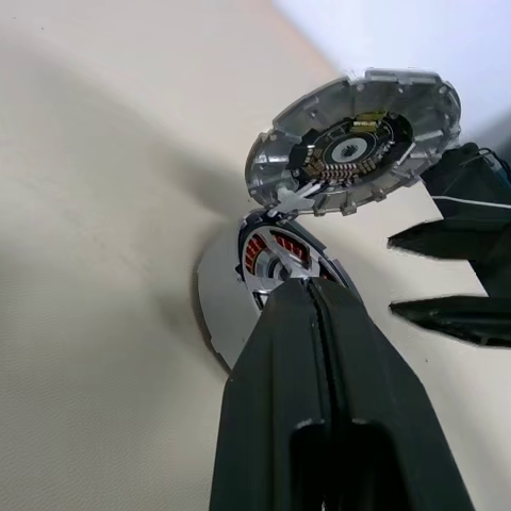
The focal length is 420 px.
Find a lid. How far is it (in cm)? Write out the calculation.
Location: (355, 141)
Endpoints: (251, 193), (454, 91)
Span in pixels = √((454 − 251)² + (193 − 91)²) = 227 px
Actual span ≈ 8.7 cm
Distance from the camera = focal length × actual span ÷ span in pixels = 420 × 8.7 ÷ 227 = 16.1 cm
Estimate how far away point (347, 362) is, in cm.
6.6
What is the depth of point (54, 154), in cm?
15.9
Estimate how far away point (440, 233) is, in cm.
23.2
